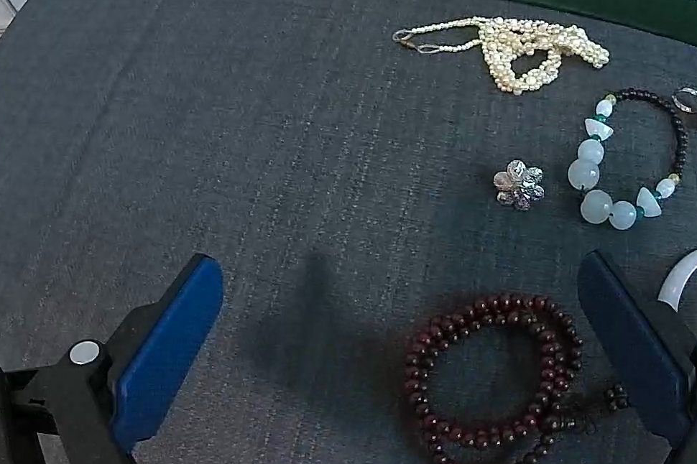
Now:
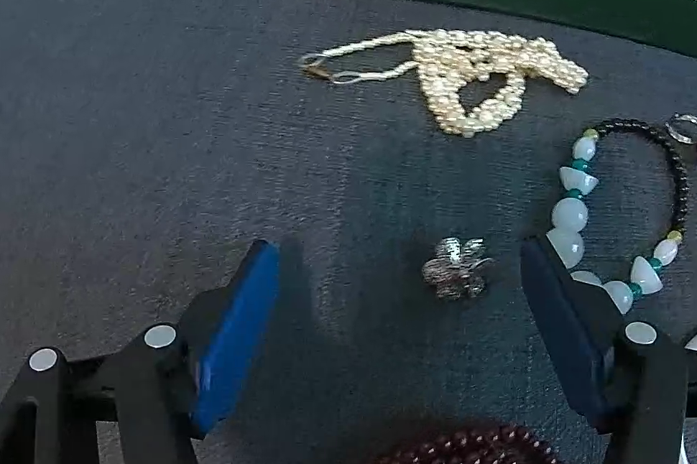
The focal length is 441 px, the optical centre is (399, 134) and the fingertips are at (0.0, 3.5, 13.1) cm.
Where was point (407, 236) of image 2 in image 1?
[472, 160]
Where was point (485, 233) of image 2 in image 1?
[528, 161]
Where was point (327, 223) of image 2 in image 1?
[414, 147]
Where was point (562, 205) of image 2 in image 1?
[585, 144]
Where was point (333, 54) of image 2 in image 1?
[418, 31]
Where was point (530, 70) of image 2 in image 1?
[565, 48]
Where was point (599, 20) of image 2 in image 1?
[625, 16]
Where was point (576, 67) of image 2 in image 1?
[601, 48]
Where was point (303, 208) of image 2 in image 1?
[396, 137]
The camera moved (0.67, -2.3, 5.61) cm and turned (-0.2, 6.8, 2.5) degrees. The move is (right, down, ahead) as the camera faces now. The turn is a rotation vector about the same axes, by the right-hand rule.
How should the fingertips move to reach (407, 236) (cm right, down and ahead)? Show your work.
In image 1: (472, 160)
Lens distortion: small
Corrected for the turn = (472, 160) rotated by (0.2, -6.8, -2.5) degrees = (420, 156)
Parallax in y = 156 - 236 = -80 px
Pixels from centre = 156 - 134 = 22 px
Depth = (focal length × move down - pixels from centre × move ahead) / parallax = (441 × (-2.3) - 22 × 5.61) / (-80) = (-1014.3 - 123.42) / (-80) = -1137.72 / (-80) = 14.2 cm
Right of the camera = (x - centre x) × depth / focal length = (407 - 399) × 14.2 / 441 = 0.3 cm
Down from the camera = (y - centre y) × depth / focal length = (236 - 134) × 14.2 / 441 = 3.3 cm
Offset = (right, down, depth) - fingertips = (0.3, 3.3, 14.2) - (0.0, 3.5, 13.1) = (0.3, -0.2, 1.1) cm
Would closing now pinch that exact spot? maybe
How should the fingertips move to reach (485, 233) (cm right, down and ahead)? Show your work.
In image 1: (528, 161)
Lens distortion: small
Corrected for the turn = (528, 161) rotated by (0.2, -6.8, -2.5) degrees = (474, 154)
Parallax in y = 154 - 233 = -79 px
Pixels from centre = 154 - 134 = 20 px
Depth = (focal length × move down - pixels from centre × move ahead) / parallax = (441 × (-2.3) - 20 × 5.61) / (-79) = (-1014.3 - 112.2) / (-79) = -1126.5 / (-79) = 14.3 cm
Right of the camera = (x - centre x) × depth / focal length = (485 - 399) × 14.3 / 441 = 2.8 cm
Down from the camera = (y - centre y) × depth / focal length = (233 - 134) × 14.3 / 441 = 3.2 cm
Offset = (right, down, depth) - fingertips = (2.8, 3.2, 14.3) - (0.0, 3.5, 13.1) = (2.8, -0.3, 1.2) cm
Would closing now pinch that exact spot? maybe
